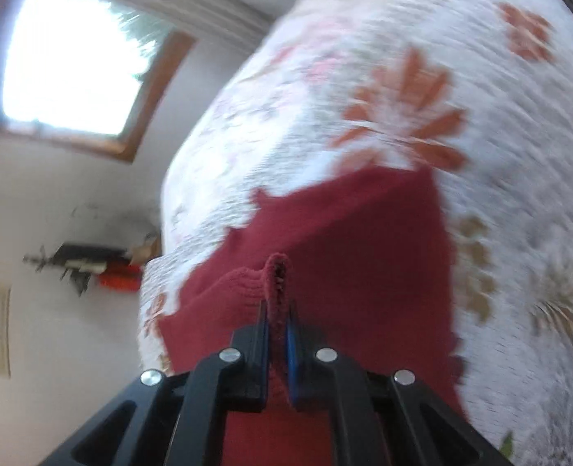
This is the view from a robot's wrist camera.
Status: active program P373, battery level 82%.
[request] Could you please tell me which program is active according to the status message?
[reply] The active program is P373.
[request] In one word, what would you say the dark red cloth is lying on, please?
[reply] Bedding
[request] The spot at (357,263) is how far from the camera, in centimetres? Digits only.
[reply] 18.1
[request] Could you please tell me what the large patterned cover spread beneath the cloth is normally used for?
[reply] It is normally used to cover a bed or similar furniture.
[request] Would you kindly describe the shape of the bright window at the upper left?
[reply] The visible part of the window has straight edges and looks rectangular.
